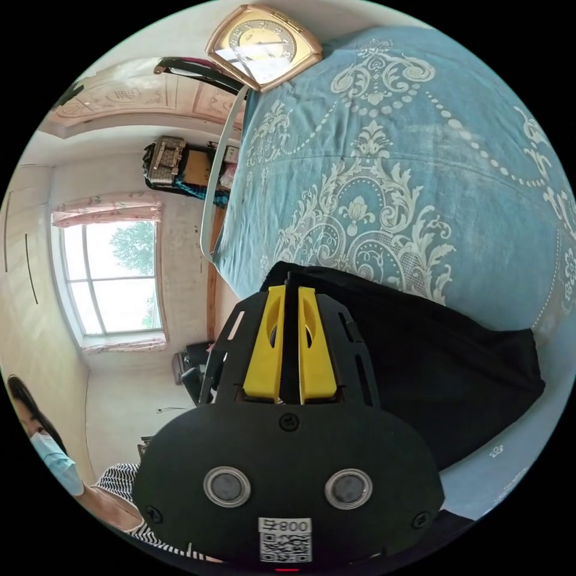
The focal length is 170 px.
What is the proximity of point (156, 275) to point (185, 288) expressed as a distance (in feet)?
2.251

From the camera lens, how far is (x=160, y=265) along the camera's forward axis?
264.8cm

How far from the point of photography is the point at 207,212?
723 millimetres

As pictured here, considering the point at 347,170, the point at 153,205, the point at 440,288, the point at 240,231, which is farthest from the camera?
the point at 153,205

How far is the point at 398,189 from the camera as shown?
194 millimetres

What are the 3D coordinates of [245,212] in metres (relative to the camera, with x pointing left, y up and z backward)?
(0.173, 0.307, -0.589)

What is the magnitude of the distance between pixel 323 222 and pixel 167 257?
3.391 m

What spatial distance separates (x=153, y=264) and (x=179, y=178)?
74.07 inches

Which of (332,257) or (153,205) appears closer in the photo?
(332,257)

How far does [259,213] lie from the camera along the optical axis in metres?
0.507

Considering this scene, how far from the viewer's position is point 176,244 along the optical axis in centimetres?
264.3

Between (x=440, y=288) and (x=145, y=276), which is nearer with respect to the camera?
(x=440, y=288)

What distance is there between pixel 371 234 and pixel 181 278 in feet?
11.940

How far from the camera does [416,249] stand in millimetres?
189

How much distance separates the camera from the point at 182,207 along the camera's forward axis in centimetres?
237.1

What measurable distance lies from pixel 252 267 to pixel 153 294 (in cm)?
364.1

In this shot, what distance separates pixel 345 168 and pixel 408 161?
0.394 ft

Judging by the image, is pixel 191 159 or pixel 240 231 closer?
pixel 240 231

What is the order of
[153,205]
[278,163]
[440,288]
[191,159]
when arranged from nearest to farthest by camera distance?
[440,288]
[278,163]
[191,159]
[153,205]

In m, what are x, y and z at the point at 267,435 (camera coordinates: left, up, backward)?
(0.007, -0.045, -0.042)

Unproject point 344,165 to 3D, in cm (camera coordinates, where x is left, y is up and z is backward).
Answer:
(-10.2, 24.0, -25.8)

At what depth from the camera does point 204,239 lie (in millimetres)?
779

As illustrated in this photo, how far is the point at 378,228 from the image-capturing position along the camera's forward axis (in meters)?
0.231
